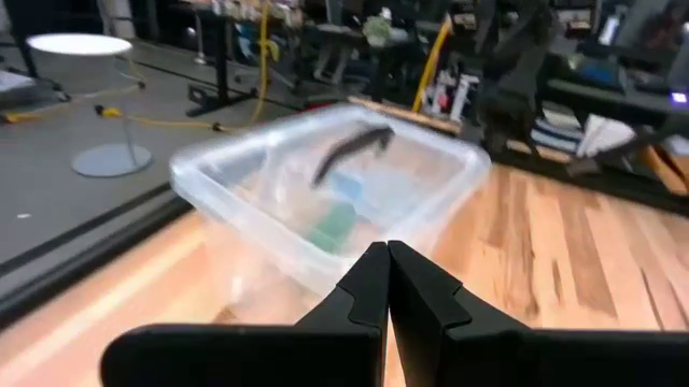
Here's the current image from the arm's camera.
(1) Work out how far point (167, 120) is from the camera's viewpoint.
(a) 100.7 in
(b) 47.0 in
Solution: a
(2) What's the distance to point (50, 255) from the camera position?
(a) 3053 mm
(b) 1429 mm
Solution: b
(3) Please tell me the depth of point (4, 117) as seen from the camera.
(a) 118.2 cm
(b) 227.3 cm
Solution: b
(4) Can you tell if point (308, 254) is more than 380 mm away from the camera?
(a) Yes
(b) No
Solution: b
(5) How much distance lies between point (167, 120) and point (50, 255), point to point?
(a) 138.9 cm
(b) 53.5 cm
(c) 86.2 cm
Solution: a
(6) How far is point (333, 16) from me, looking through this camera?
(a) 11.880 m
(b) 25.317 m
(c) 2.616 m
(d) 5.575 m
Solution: c
